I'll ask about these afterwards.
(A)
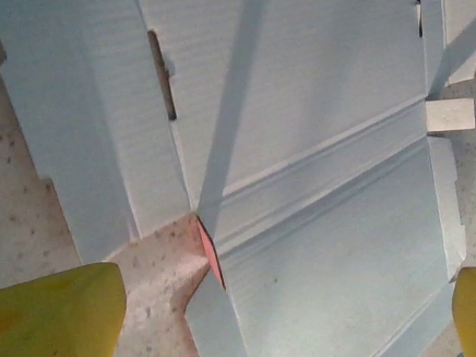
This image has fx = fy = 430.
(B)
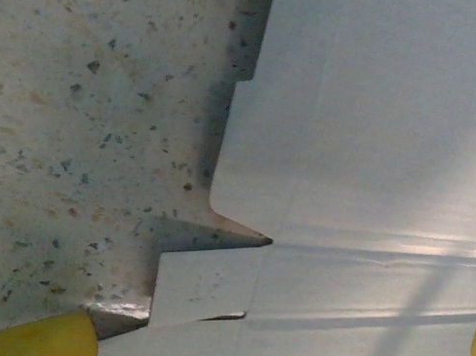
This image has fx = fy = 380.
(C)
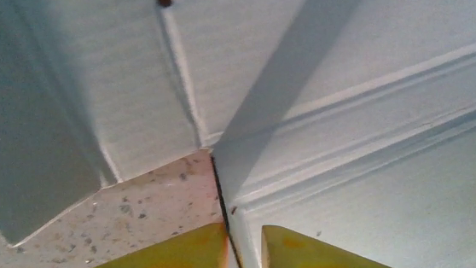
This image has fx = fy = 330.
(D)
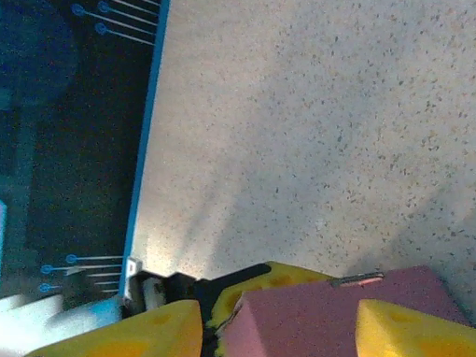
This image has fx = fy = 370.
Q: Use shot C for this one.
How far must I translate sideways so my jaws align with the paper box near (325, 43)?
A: For the paper box near (325, 43): 2.5 cm to the right.
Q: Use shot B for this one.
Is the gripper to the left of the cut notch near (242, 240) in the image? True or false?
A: False
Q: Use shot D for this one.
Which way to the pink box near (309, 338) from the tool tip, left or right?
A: My answer: right.
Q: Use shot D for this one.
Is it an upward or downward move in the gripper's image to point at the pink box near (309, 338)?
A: Down.
